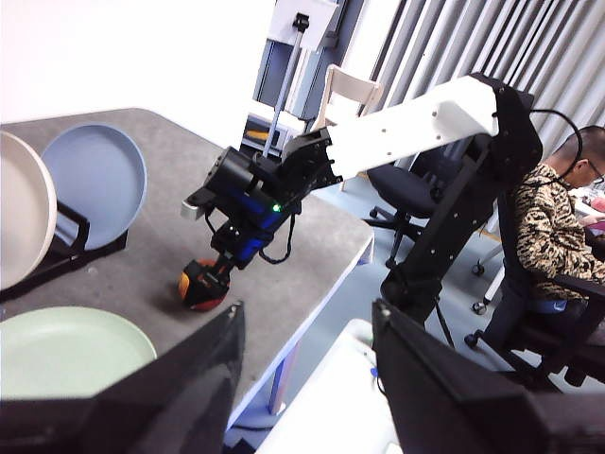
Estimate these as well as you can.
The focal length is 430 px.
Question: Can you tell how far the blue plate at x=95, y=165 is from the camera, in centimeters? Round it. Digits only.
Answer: 67

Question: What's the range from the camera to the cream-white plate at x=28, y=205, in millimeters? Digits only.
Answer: 539

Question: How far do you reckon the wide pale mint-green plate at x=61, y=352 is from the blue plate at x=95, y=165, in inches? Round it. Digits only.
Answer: 12

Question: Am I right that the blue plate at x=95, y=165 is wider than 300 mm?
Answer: no

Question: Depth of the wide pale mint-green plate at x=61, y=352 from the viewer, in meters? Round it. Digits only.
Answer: 0.51

